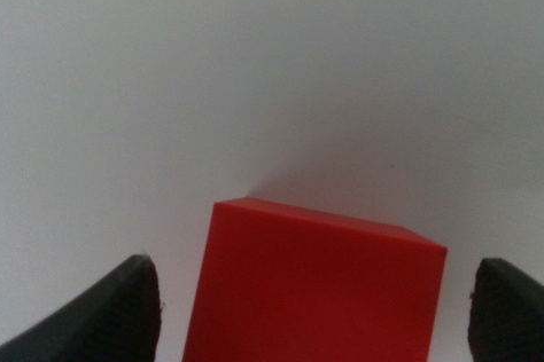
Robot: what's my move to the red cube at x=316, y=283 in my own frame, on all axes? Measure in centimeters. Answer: right 0.0 / up 1.0 / back 0.9
